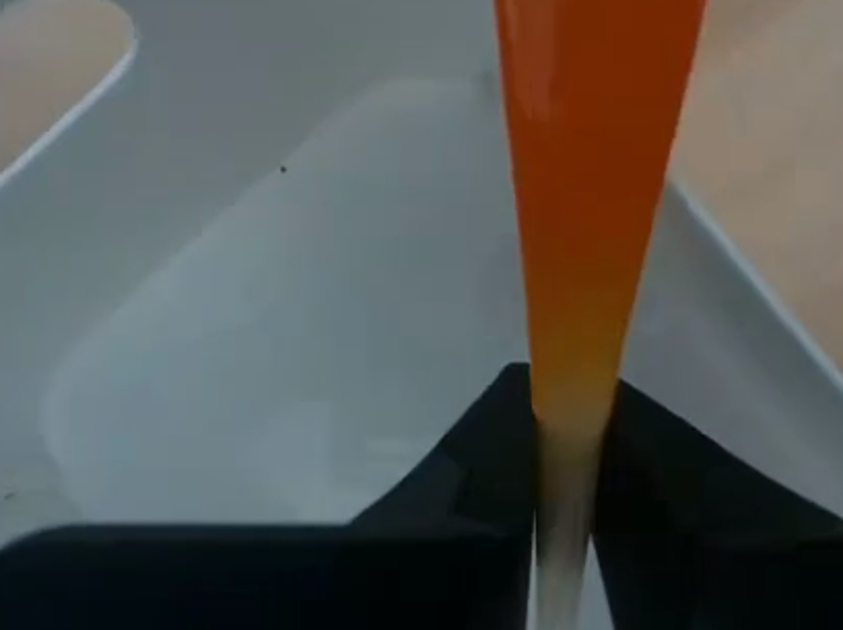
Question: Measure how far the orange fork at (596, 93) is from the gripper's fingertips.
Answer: 5.5cm

